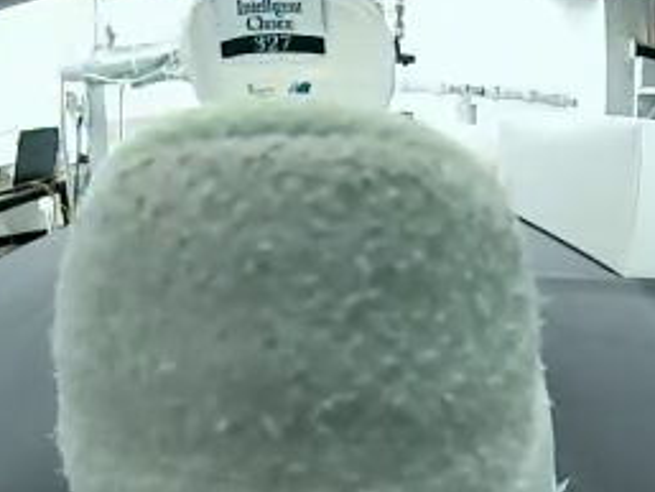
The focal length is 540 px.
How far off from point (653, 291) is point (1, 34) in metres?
5.667

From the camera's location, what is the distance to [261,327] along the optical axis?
0.169 feet

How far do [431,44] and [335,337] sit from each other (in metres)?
4.677

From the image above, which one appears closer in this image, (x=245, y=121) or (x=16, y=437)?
(x=245, y=121)

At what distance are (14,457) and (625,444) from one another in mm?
256

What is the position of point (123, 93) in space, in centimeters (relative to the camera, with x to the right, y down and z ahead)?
(-79.5, -64.8, 198.6)

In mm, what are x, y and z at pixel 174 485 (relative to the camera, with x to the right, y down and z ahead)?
(-17, 25, 52)

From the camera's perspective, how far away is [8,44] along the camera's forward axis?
170.38 inches

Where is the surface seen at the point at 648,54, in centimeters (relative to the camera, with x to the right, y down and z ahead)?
(289.1, -198.5, 415.8)

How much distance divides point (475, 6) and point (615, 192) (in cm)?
447.0

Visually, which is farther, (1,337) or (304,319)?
(1,337)

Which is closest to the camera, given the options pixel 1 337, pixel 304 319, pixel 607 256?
pixel 304 319

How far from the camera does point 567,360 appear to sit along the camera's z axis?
262 mm

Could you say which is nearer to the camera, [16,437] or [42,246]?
[16,437]

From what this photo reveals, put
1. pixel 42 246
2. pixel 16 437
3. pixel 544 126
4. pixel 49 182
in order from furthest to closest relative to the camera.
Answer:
pixel 49 182 > pixel 42 246 > pixel 544 126 > pixel 16 437

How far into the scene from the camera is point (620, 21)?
13.803 ft

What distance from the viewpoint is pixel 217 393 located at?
51 millimetres

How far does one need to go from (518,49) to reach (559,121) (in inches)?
168.65

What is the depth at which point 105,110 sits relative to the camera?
1977 mm

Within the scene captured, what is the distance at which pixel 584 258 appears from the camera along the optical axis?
0.482 m

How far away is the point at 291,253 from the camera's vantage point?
5.3cm

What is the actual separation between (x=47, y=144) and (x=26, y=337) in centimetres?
213.9

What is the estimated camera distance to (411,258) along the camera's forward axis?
2.13 inches
